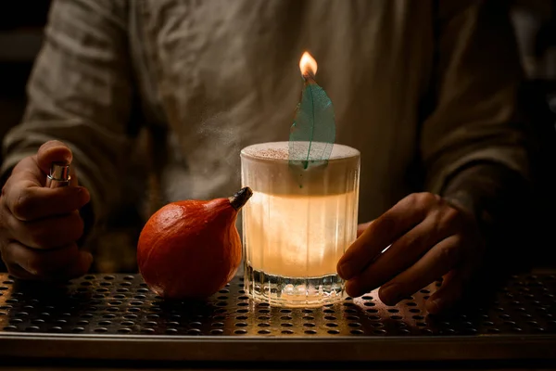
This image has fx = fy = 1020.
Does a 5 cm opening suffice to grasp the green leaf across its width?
Yes.
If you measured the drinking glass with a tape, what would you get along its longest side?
11 cm.
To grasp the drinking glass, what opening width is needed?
8 cm.
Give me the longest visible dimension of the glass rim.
8 cm.
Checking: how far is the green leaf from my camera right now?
67 cm.
